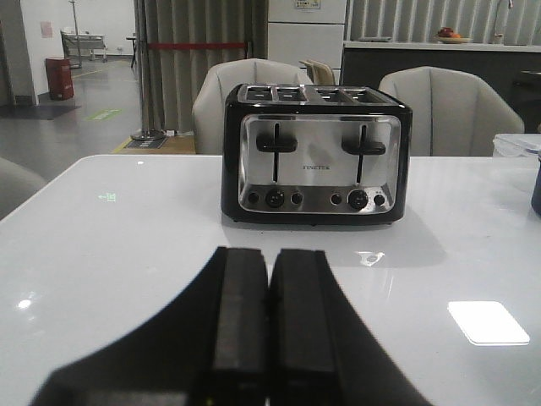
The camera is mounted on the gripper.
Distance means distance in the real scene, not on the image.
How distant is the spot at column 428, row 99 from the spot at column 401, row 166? ~101.2 cm
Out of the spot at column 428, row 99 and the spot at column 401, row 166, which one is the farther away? the spot at column 428, row 99
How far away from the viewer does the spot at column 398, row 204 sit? ~58.6 cm
